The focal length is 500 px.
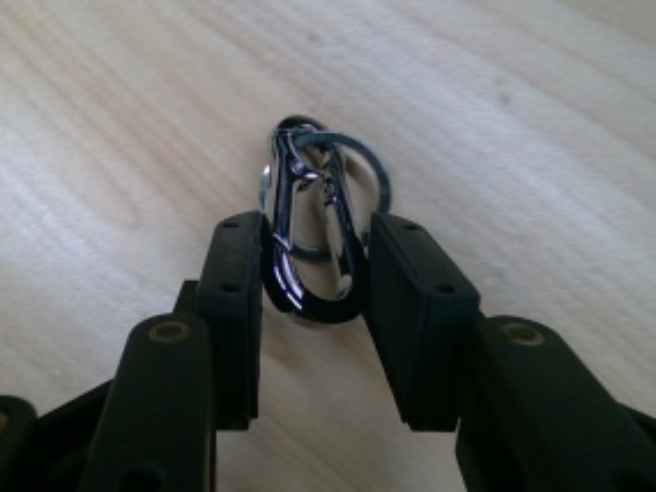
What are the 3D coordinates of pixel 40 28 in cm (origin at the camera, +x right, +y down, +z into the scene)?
(-6.9, -5.2, 11.2)

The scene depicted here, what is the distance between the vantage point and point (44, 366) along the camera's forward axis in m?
0.115

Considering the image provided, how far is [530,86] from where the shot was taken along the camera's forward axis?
123 millimetres

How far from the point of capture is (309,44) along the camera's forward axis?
0.388 feet

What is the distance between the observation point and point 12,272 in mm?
113

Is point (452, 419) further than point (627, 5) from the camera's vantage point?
No

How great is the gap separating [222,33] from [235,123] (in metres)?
0.022

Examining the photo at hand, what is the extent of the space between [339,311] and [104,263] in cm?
6.0

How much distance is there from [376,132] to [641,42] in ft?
0.216

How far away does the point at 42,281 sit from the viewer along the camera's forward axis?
114 millimetres

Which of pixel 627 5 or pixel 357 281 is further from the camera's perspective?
pixel 627 5

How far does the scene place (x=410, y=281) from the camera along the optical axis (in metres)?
0.078

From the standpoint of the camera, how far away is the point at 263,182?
4.36 inches

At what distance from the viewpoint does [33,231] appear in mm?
113

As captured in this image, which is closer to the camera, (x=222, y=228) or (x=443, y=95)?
(x=222, y=228)

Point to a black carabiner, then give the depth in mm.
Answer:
[311,247], 103 mm

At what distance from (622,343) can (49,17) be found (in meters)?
0.158

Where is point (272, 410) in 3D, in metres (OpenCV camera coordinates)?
(-0.014, 0.040, 0.120)
